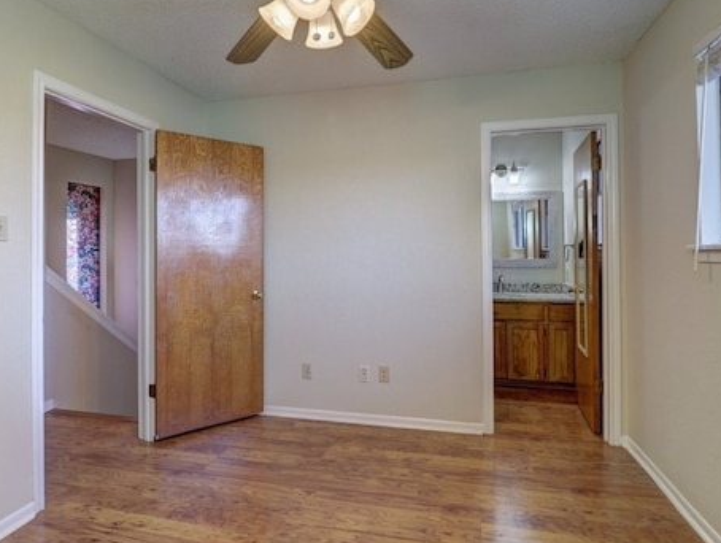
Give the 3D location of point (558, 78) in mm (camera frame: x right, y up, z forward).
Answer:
(1290, 1268, 2940)

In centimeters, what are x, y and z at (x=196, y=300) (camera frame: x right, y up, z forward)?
(-113, -19, 311)

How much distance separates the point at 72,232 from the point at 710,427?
577 cm

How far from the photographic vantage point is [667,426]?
2.38m

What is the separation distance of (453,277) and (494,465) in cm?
118

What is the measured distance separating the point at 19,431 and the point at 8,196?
1.07 meters

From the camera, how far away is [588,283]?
128 inches

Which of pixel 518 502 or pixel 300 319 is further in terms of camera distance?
pixel 300 319

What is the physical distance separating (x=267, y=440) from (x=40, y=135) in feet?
7.18

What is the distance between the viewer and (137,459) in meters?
2.76

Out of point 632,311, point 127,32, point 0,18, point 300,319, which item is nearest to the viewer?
point 0,18

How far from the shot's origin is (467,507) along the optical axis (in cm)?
225

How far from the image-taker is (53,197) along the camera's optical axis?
4.70 m

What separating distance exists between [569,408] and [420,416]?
129 cm

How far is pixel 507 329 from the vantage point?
13.7 feet

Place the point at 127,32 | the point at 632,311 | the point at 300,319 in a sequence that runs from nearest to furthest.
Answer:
the point at 127,32
the point at 632,311
the point at 300,319

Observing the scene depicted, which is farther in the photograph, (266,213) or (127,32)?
(266,213)

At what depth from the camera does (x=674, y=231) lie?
2229mm

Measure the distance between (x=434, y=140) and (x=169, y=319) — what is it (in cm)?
217

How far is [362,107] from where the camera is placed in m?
3.25

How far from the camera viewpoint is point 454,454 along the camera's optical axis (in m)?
2.83

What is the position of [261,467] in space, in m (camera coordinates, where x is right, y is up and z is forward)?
(-0.57, -1.11, 2.64)
